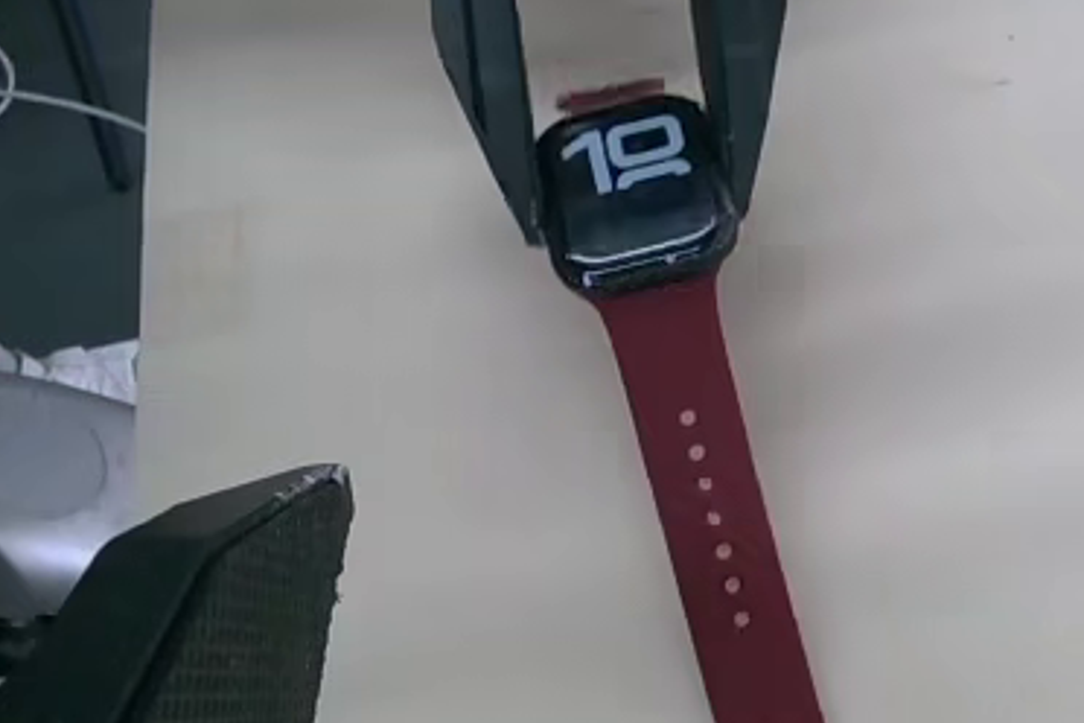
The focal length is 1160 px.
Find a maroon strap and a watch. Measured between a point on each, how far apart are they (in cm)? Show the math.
Maroon strap: pixel (665, 327), depth: about 20.4 cm
Watch: pixel (639, 223), depth: about 19.8 cm
Gap across the image: about 1.8 cm
Depth gap = 20.4 - 19.8 = 0.6 cm
Straight-line distance = sqrt(gap across the image^2 + depth gap^2) = sqrt(1.8^2 + 0.6^2) = 1.9 cm
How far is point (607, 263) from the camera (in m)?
0.197
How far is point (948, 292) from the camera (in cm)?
26.4
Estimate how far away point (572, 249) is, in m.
0.198
